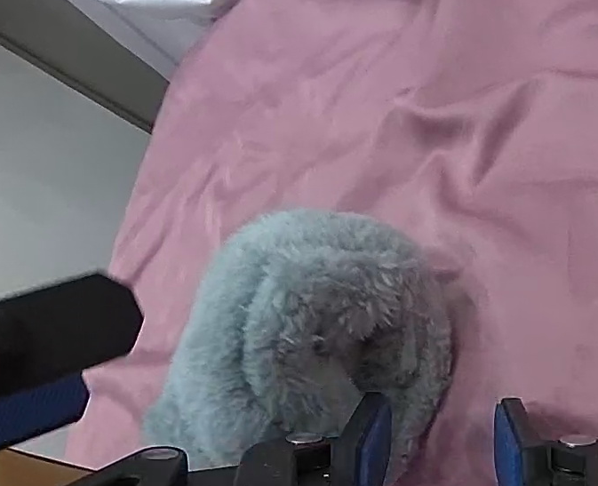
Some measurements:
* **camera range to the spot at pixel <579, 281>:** 16.6 centimetres
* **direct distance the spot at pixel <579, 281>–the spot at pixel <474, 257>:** 4.4 centimetres
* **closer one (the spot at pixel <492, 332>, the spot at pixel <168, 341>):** the spot at pixel <492, 332>
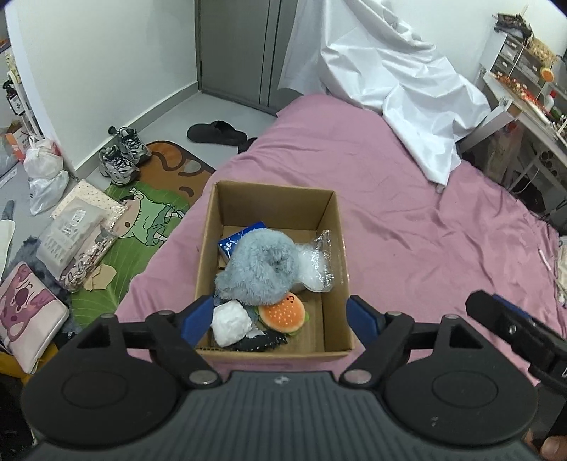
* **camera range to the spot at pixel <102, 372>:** 5.2 centimetres
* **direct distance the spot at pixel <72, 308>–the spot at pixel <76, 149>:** 70.7 centimetres
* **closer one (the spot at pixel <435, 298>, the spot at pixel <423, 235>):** the spot at pixel <435, 298>
